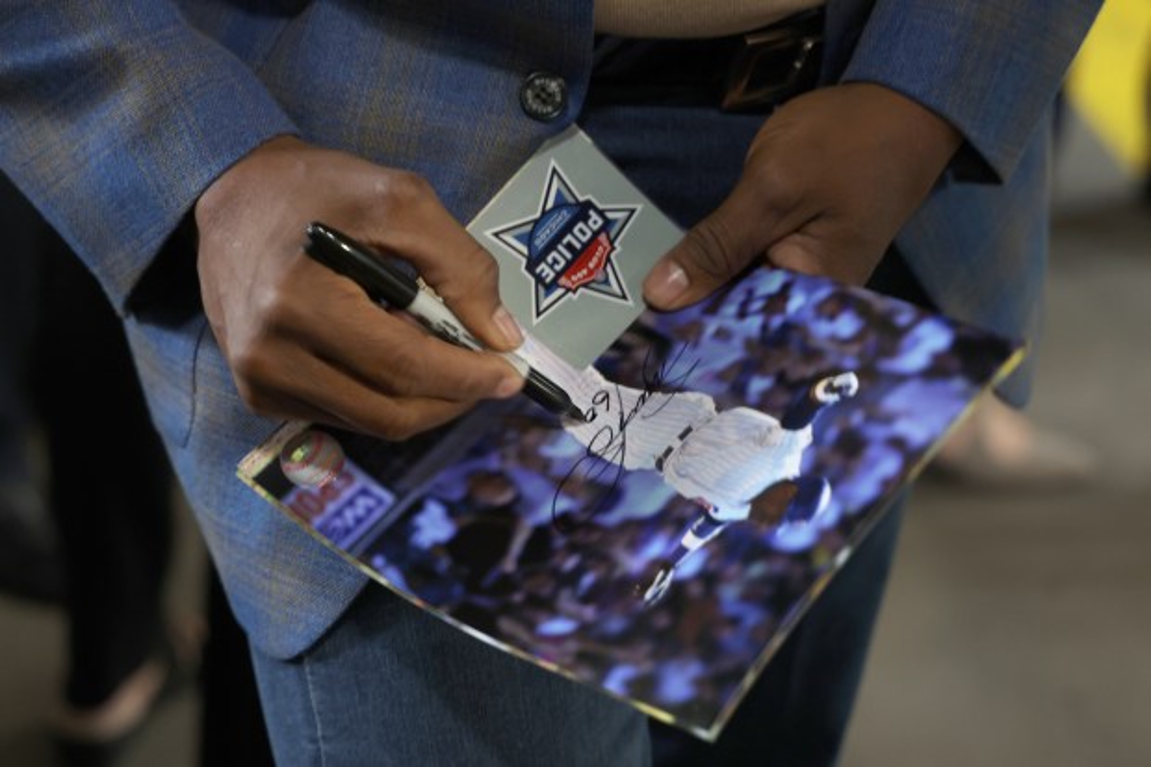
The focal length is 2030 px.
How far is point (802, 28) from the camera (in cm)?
97.9
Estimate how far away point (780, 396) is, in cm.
87.5
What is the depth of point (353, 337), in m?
0.835
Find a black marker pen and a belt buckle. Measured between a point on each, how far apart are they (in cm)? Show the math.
Black marker pen: at (420, 309), depth ~ 85.7 cm
Belt buckle: at (771, 67), depth ~ 98.1 cm
Gap in the image plane ~ 20.1 cm
Depth gap = 98.1 - 85.7 = 12.4 cm
Straight-line distance = sqrt(gap in the image plane**2 + depth gap**2) = sqrt(20.1**2 + 12.4**2) = 23.6 cm
